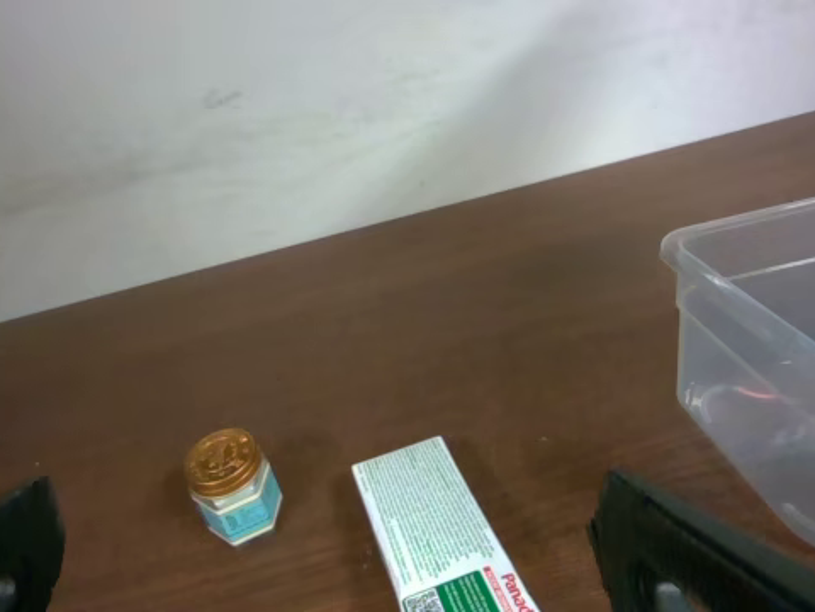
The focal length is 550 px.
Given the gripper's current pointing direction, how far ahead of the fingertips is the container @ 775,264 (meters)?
around 0.190 m
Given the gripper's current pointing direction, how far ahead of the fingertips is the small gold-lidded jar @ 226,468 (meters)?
around 0.144 m
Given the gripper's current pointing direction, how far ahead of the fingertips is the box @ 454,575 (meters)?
around 0.081 m
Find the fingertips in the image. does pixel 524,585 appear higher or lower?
lower
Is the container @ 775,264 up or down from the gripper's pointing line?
down
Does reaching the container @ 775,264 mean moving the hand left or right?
right
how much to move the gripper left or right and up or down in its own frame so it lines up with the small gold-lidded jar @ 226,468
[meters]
left by 0.053 m, down by 0.124 m
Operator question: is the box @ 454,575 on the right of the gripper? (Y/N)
Y
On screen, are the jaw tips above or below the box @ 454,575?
above
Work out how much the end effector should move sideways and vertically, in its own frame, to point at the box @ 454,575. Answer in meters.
right by 0.050 m, down by 0.122 m
